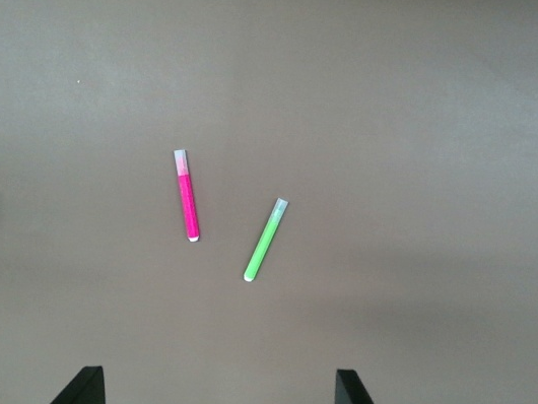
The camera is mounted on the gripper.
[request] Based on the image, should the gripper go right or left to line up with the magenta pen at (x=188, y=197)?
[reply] left
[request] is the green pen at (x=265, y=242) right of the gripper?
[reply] yes
